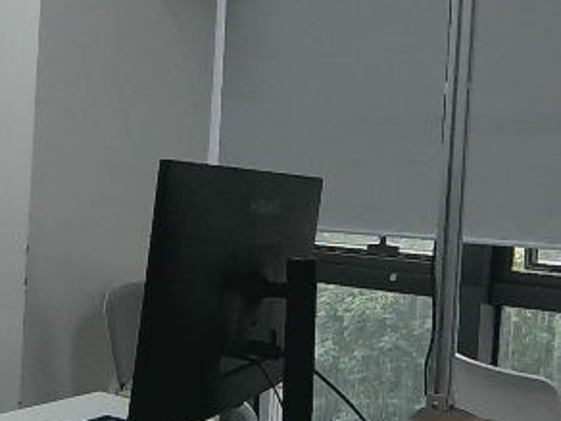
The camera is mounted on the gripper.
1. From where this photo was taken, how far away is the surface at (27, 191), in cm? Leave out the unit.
217.2
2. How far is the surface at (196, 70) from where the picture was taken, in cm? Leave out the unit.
277.1
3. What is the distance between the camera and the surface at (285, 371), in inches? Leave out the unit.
45.8
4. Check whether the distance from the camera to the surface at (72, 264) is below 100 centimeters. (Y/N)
N
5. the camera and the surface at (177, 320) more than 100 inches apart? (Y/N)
N
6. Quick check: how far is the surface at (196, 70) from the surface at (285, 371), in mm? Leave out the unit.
1753
